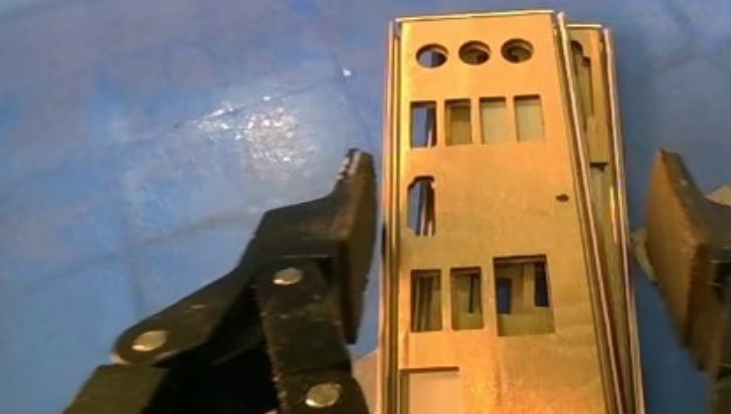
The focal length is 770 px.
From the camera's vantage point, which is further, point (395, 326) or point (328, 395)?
point (395, 326)

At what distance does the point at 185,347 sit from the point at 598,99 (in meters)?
0.11

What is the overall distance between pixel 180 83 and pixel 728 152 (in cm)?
14.0

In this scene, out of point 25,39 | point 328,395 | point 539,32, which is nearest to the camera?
point 328,395

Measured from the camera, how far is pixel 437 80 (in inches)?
7.06

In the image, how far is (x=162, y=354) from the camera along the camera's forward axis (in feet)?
0.36

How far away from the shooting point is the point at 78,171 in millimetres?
198

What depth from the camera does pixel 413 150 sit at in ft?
0.56

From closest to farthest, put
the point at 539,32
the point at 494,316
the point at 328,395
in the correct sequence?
1. the point at 328,395
2. the point at 494,316
3. the point at 539,32

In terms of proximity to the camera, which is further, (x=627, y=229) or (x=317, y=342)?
(x=627, y=229)

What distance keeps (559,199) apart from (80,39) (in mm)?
141

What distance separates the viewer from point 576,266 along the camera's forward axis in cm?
15.0

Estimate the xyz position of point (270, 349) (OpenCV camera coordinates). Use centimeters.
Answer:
(-1.2, 1.9, 10.7)

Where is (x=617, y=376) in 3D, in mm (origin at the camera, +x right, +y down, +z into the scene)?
(46, 31, 137)

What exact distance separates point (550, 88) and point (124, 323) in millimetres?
107

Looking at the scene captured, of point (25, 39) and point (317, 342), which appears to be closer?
point (317, 342)

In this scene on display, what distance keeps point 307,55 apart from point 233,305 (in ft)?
0.34

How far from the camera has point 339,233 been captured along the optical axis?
13.4cm

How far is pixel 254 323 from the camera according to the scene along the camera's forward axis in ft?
0.40

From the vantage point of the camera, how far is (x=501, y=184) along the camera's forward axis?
162 mm

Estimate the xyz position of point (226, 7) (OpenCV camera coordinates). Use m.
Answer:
(-0.038, -0.056, 0.220)

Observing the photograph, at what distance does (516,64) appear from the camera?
178 mm
